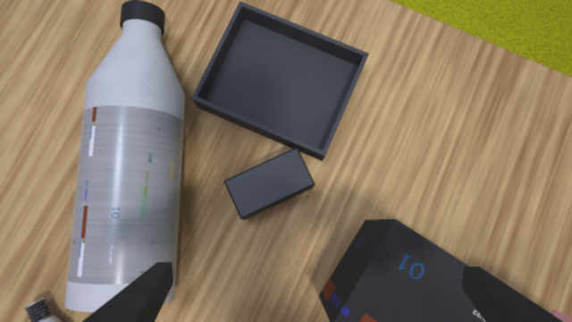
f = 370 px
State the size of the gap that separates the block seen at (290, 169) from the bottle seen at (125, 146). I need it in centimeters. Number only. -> 3.0
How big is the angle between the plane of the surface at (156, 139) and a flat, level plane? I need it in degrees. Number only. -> 47
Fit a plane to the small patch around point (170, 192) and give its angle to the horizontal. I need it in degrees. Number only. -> 71
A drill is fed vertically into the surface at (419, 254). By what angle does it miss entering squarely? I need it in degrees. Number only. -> 0
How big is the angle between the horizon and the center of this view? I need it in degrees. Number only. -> 81
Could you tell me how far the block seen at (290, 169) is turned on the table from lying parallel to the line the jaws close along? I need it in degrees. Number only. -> 26
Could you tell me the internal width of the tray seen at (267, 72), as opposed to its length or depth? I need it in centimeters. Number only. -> 7.8
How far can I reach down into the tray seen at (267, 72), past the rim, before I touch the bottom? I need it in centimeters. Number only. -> 1.9
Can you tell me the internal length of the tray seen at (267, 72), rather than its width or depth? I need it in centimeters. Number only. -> 9.9
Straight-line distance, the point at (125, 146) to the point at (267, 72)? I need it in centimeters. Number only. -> 12.4
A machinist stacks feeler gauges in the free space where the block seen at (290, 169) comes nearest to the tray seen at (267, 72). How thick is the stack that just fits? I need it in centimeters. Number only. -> 0.3
